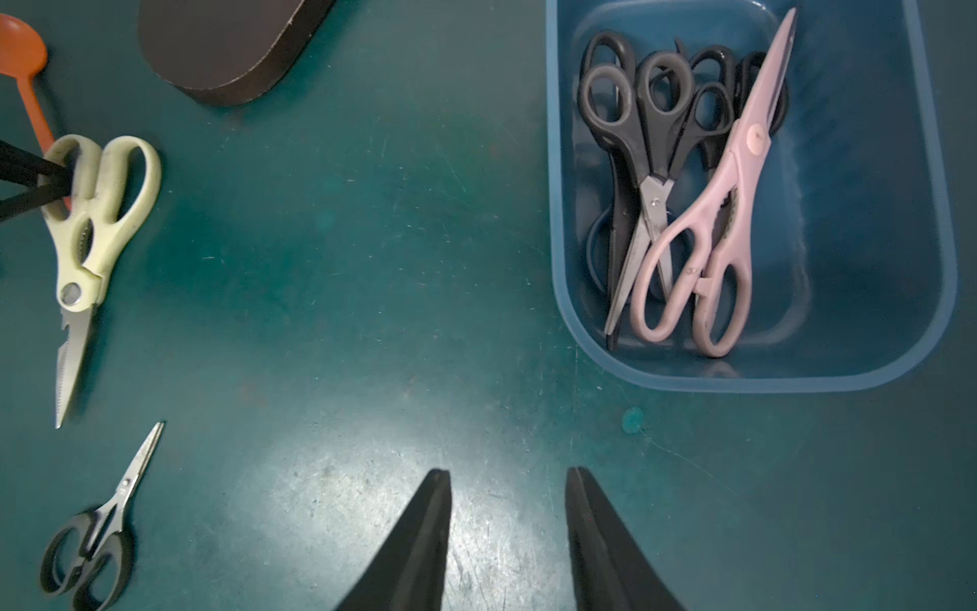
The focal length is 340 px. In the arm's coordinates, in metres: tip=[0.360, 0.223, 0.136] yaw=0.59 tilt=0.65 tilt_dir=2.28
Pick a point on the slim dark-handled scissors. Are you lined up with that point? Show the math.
Slim dark-handled scissors: pixel (99, 527)
Where the gripper would land if it went straight down: (515, 427)
Error right in the picture: about -0.279 m
Error up in the picture: about -0.067 m
Picture right, in the arm's axes = (cos(yaw), sin(yaw)) = (cos(0.59), sin(0.59)) = (0.831, 0.556)
Picture up, in the arm's axes = (-sin(yaw), cos(yaw)) = (-0.556, 0.831)
Move = error right * picture right + error up * picture up = -0.279 * (0.831, 0.556) + (-0.067) * (-0.556, 0.831) = (-0.195, -0.211) m
New position = tip + move = (0.360, 0.223) + (-0.195, -0.211) = (0.165, 0.012) m
Length of the move = sqrt((-0.195)^2 + (-0.211)^2) = 0.287 m
Lined up (within 0.02 m)? 0.287 >= 0.02, so no
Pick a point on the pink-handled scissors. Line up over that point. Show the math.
Pink-handled scissors: pixel (734, 181)
Where the gripper would land if it went straight down: (515, 427)
Error right in the picture: about 0.125 m
Error up in the picture: about 0.133 m
Picture right, in the arm's axes = (cos(yaw), sin(yaw)) = (cos(0.59), sin(0.59)) = (0.831, 0.556)
Picture up, in the arm's axes = (-sin(yaw), cos(yaw)) = (-0.556, 0.831)
Move = error right * picture right + error up * picture up = 0.125 * (0.831, 0.556) + 0.133 * (-0.556, 0.831) = (0.030, 0.180) m
New position = tip + move = (0.360, 0.223) + (0.030, 0.180) = (0.390, 0.403) m
Length of the move = sqrt(0.030^2 + 0.180^2) = 0.182 m
Lined up before the move (within 0.02 m)? 0.182 >= 0.02, so no
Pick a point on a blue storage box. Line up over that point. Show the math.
Blue storage box: pixel (853, 232)
Where the gripper would land if it went straight down: (515, 427)
Error right in the picture: about 0.179 m
Error up in the picture: about 0.102 m
Picture right, in the arm's axes = (cos(yaw), sin(yaw)) = (cos(0.59), sin(0.59)) = (0.831, 0.556)
Picture up, in the arm's axes = (-sin(yaw), cos(yaw)) = (-0.556, 0.831)
Move = error right * picture right + error up * picture up = 0.179 * (0.831, 0.556) + 0.102 * (-0.556, 0.831) = (0.092, 0.184) m
New position = tip + move = (0.360, 0.223) + (0.092, 0.184) = (0.452, 0.407) m
Length of the move = sqrt(0.092^2 + 0.184^2) = 0.206 m
Lined up before the move (within 0.02 m)? 0.206 >= 0.02, so no
